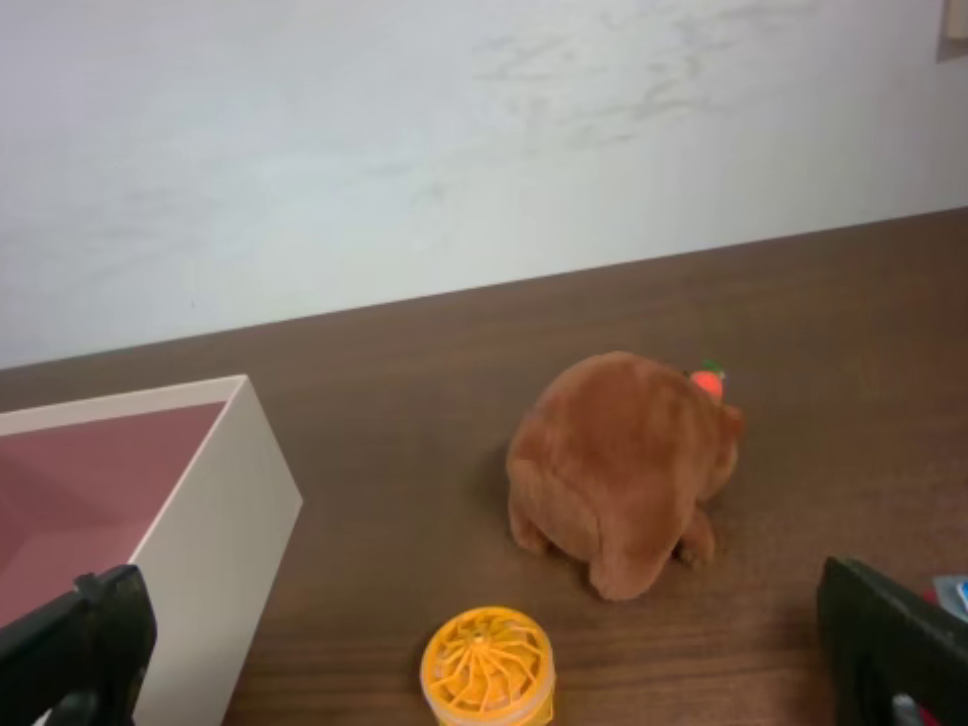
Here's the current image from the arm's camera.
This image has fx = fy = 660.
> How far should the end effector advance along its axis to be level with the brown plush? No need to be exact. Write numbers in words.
sixteen centimetres
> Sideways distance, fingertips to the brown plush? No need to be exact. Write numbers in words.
right by six centimetres
